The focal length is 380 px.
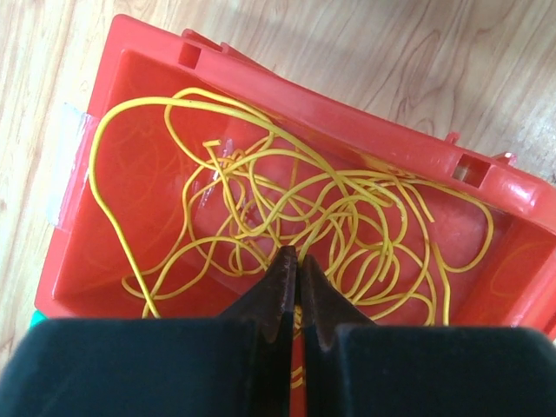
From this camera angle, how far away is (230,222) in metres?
0.20

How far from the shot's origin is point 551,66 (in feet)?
0.47

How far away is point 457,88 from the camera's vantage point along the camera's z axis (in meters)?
0.16

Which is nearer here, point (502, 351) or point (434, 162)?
point (502, 351)

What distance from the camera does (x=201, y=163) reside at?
0.613 feet

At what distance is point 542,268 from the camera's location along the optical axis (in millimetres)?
113

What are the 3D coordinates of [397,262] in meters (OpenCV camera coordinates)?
(0.054, 0.025, 0.167)

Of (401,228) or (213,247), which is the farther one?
(213,247)

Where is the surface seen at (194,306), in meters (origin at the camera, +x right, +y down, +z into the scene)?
(-0.040, 0.047, 0.183)

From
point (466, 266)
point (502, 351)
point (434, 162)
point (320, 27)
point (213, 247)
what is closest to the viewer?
point (502, 351)

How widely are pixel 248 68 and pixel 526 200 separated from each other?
82 millimetres

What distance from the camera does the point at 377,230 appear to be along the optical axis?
171 millimetres

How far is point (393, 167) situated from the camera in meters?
0.10

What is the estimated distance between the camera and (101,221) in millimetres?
150

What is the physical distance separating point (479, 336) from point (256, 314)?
0.06 meters

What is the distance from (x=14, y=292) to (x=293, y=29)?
0.27 meters

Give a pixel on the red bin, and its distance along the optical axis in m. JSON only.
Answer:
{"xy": [413, 152], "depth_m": 0.094}

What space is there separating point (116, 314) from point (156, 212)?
47mm
